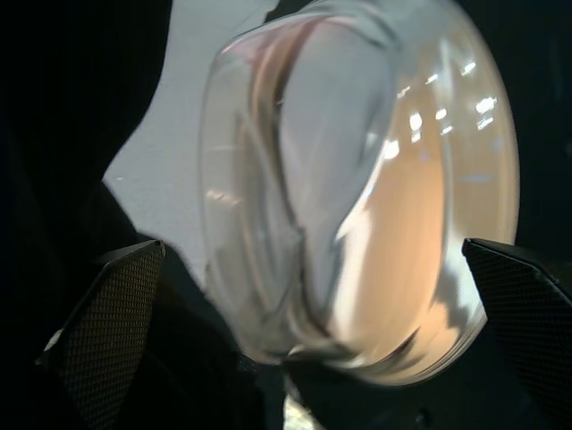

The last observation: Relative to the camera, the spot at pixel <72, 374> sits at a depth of 63 millimeters.
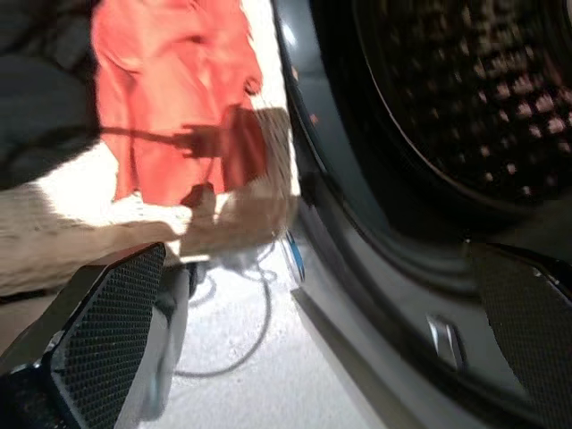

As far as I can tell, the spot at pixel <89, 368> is 67 millimeters from the camera.
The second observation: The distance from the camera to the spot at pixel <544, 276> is 74 millimeters.
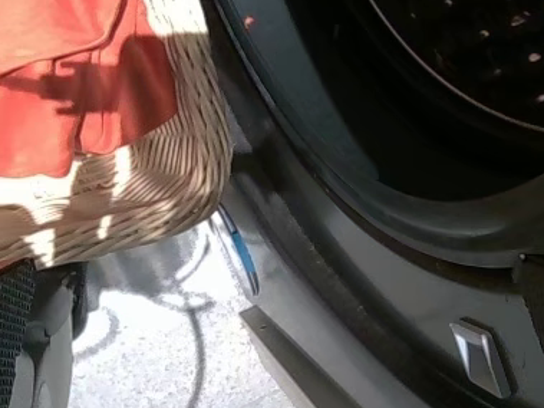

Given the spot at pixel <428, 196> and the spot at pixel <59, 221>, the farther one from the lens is the spot at pixel <59, 221>.
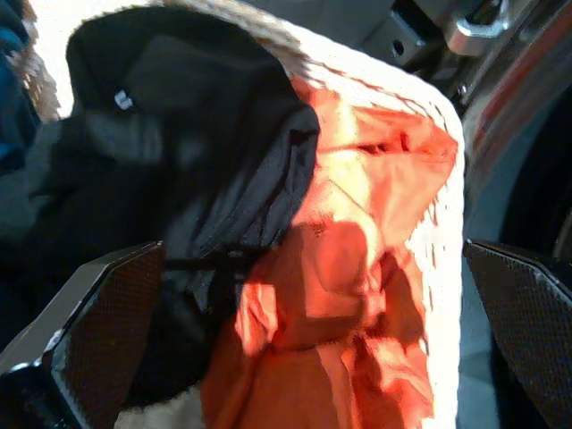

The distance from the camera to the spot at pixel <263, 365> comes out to 180 millimeters.
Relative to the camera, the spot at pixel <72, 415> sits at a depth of 61 millimeters.
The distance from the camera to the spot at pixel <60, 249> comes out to 161 millimeters.
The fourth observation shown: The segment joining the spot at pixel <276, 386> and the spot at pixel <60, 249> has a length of 122 millimeters.
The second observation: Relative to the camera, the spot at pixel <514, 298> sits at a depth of 84 millimeters.
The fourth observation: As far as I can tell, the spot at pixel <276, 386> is 172 millimeters from the camera.
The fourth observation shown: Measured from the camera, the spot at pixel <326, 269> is 179 millimeters away.
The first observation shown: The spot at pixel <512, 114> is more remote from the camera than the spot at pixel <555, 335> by 61 millimeters.
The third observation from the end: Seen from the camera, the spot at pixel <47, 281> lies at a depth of 206 millimeters.
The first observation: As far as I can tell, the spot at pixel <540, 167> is 122 millimeters from the camera.
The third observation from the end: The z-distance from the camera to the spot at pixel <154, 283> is 98 millimeters.
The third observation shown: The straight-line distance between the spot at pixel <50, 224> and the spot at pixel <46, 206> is 15 millimeters.
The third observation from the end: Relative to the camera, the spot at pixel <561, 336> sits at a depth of 70 millimeters.
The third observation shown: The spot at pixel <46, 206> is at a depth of 248 millimeters.
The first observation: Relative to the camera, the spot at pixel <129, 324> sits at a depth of 88 millimeters.
